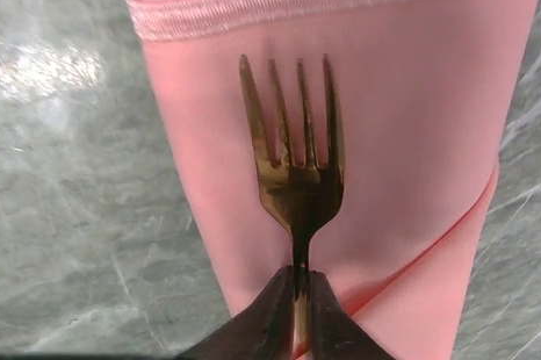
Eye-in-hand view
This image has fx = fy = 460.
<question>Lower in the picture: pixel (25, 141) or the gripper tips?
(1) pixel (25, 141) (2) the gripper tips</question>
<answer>2</answer>
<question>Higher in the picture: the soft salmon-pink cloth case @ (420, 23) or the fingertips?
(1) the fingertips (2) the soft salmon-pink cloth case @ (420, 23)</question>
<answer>2</answer>
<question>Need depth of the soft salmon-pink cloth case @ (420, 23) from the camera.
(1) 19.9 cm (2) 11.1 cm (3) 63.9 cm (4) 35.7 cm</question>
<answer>2</answer>
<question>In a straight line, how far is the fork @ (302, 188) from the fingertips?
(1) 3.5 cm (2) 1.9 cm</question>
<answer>1</answer>
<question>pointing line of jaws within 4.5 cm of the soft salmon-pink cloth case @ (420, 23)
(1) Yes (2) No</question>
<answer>2</answer>
